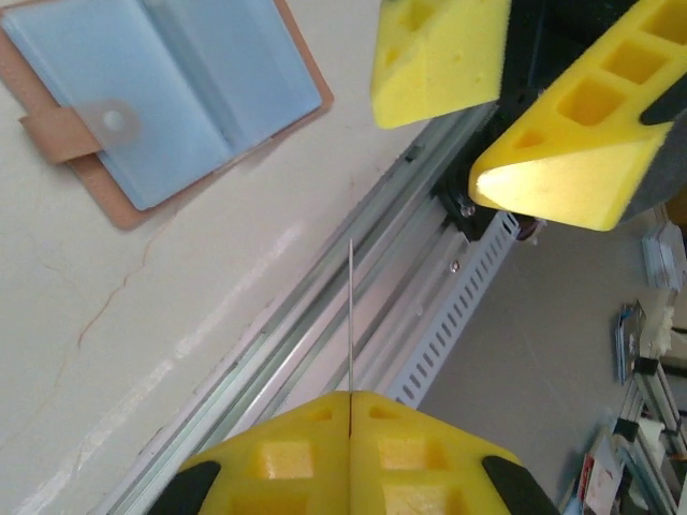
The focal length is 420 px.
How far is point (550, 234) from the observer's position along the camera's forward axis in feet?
1.572

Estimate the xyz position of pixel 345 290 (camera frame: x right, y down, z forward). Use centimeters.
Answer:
(0.1, 2.4, 30.0)

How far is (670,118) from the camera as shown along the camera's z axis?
84mm

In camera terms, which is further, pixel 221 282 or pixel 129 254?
pixel 221 282

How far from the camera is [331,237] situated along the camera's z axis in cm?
29.2

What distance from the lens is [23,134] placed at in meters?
0.187

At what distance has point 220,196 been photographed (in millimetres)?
243

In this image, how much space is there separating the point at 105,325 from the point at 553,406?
0.487 m

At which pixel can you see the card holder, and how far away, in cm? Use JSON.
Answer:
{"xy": [161, 101], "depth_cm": 22.1}

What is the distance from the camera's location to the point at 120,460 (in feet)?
0.704

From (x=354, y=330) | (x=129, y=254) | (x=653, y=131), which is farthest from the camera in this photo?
(x=354, y=330)

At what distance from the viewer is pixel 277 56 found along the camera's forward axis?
0.861 feet

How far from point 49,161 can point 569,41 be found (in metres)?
0.220

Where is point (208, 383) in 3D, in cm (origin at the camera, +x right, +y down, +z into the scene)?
(-7.8, 7.3, 24.1)

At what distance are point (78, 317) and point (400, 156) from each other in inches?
9.48

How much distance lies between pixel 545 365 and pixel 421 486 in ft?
1.593

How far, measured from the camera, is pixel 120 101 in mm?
205

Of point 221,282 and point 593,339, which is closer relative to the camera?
point 221,282
